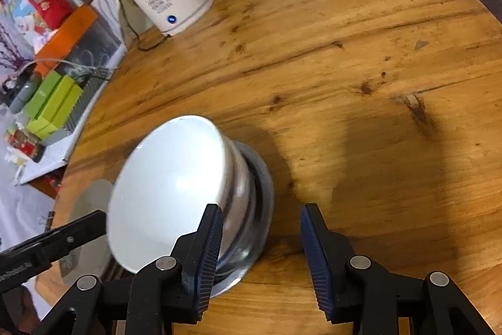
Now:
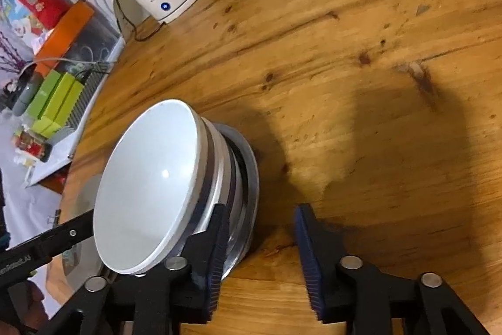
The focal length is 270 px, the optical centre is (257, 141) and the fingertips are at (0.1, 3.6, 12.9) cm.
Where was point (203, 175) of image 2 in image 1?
[231, 186]
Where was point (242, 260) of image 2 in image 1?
[252, 267]
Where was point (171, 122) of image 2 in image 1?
[192, 136]
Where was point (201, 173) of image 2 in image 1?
[229, 185]
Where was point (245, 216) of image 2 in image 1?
[258, 226]
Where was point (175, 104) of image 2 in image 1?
[197, 120]
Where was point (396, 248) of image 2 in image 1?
[397, 254]
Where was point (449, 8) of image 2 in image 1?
[445, 45]
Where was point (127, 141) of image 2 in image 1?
[144, 151]
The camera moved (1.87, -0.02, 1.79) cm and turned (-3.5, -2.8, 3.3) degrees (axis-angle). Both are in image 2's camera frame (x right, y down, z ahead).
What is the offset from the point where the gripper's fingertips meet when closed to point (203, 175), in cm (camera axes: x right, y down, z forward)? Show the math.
In image 1: (231, 186)
Lens distortion: small
Corrected for the turn = (231, 186) rotated by (3.5, 2.8, -3.3) degrees = (247, 170)
Parallax in x = 247 - 203 = 44 px
Pixels from centre = 247 - 257 = -10 px
Depth = (focal length * move right - pixels from centre * move ahead) / parallax = (270 * 1.87 - (-10) * 1.79) / 44 = (504.9 - (-17.9)) / 44 = 522.8 / 44 = 11.9 cm
Right of the camera = (x - centre x) * depth / focal length = (203 - 257) * 11.9 / 270 = -2.4 cm
Down from the camera = (y - centre y) * depth / focal length = (175 - 141) * 11.9 / 270 = 1.5 cm
From the fingertips = (right, down, depth) - fingertips = (-2.4, 1.5, 11.9) - (0.1, 3.6, 12.9) = (-2.5, -2.1, -1.0) cm
Between the fingers? no
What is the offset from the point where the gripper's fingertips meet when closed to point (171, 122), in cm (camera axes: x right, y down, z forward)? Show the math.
In image 1: (192, 136)
Lens distortion: small
Corrected for the turn = (192, 136) rotated by (3.5, 2.8, -3.3) degrees = (205, 123)
Parallax in x = 205 - 171 = 34 px
Pixels from centre = 205 - 257 = -52 px
Depth = (focal length * move right - pixels from centre * move ahead) / parallax = (270 * 1.87 - (-52) * 1.79) / 34 = (504.9 - (-93.08)) / 34 = 597.98 / 34 = 17.6 cm
Right of the camera: about -5.8 cm
Down from the camera: about -1.3 cm
From the fingertips = (right, down, depth) - fingertips = (-5.8, -1.3, 17.6) - (0.1, 3.6, 12.9) = (-5.9, -4.9, 4.7) cm
Between the fingers? no
